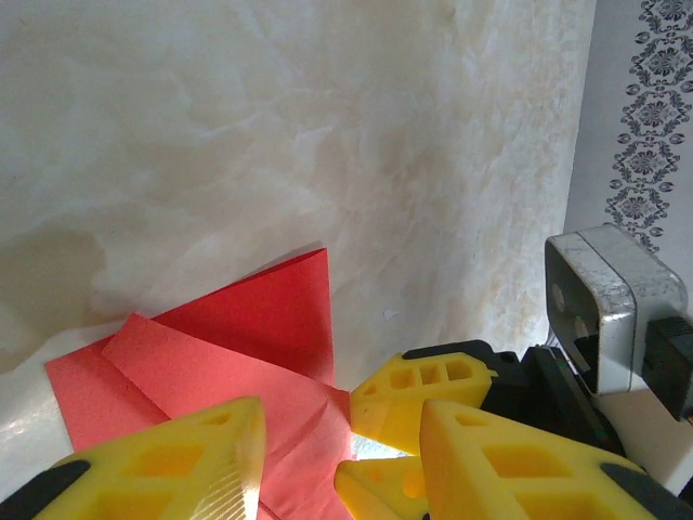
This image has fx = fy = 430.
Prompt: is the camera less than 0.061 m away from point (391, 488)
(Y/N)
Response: N

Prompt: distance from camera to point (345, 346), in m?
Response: Its depth is about 0.192 m.

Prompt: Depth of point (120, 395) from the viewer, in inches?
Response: It's roughly 4.3 in from the lens.

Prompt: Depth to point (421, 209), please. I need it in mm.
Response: 226 mm or so.

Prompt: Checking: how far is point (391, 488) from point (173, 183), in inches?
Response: Just about 4.6 in.

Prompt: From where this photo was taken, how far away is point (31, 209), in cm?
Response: About 8.7 cm.

